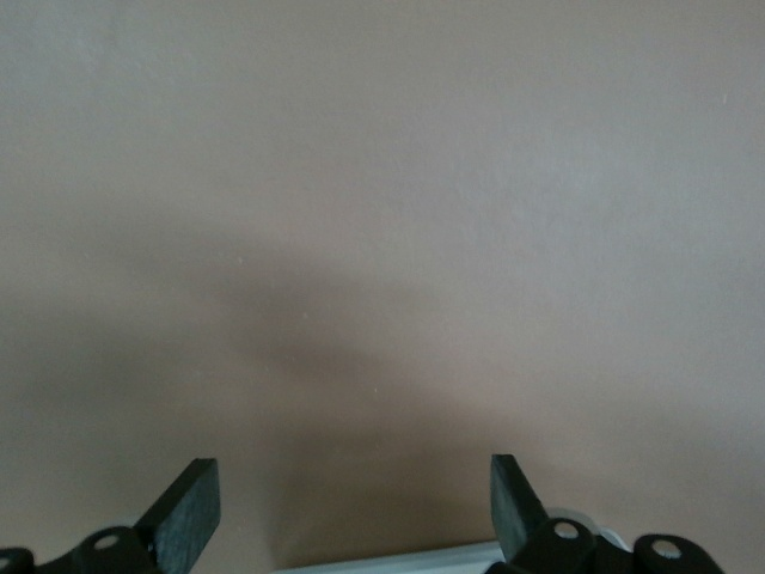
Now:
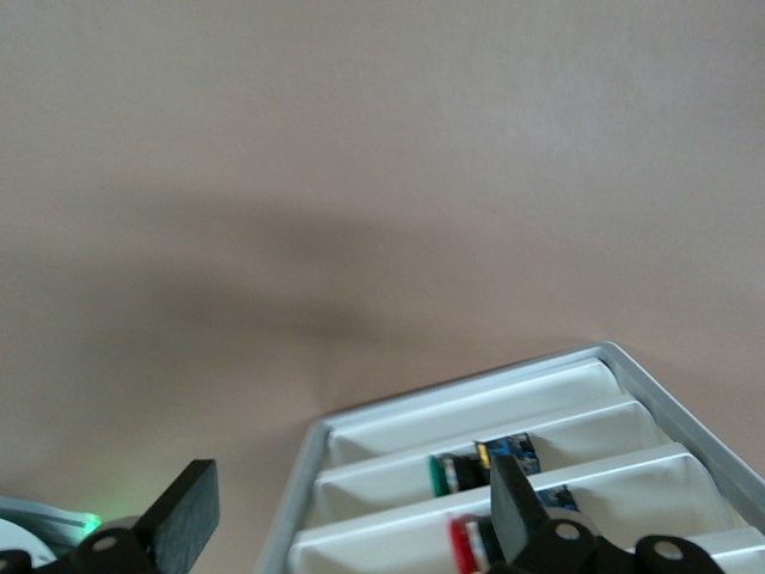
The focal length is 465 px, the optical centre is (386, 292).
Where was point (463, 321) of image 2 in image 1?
[451, 486]
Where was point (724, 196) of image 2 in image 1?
[743, 400]
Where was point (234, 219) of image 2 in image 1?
[217, 334]
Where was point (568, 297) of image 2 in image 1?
[569, 478]
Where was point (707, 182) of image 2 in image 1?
[726, 382]
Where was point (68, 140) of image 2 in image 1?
[49, 219]
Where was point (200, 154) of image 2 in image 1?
[194, 260]
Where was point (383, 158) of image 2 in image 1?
[393, 300]
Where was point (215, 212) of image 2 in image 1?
[197, 323]
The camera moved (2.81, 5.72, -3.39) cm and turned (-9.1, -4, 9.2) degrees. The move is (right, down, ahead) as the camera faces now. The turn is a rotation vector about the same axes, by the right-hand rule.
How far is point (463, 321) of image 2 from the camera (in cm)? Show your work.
In image 1: (451, 486)
Lens distortion: small
Without the rotation = (451, 486) rotated by (9.1, 4, -9.2) degrees = (504, 392)
Parallax in y = 392 - 321 = 71 px
Pixels from centre = 392 - 292 = 100 px
Depth = (focal length * move down - pixels from centre * move ahead) / parallax = (465 * 5.72 - 100 * (-3.39)) / 71 = (2659.8 - (-339)) / 71 = 2998.8 / 71 = 42.2 cm
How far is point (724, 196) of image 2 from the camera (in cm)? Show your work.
In image 1: (743, 400)
Lens distortion: small
Without the rotation = (743, 400) rotated by (9.1, 4, -9.2) degrees = (799, 266)
Parallax in x = 799 - 724 = 75 px
Pixels from centre = 799 - 386 = 413 px
Depth = (focal length * move right - pixels from centre * move ahead) / parallax = (465 * 2.81 - 413 * (-3.39)) / 75 = (1306.65 - (-1400.07)) / 75 = 2706.72 / 75 = 36.1 cm
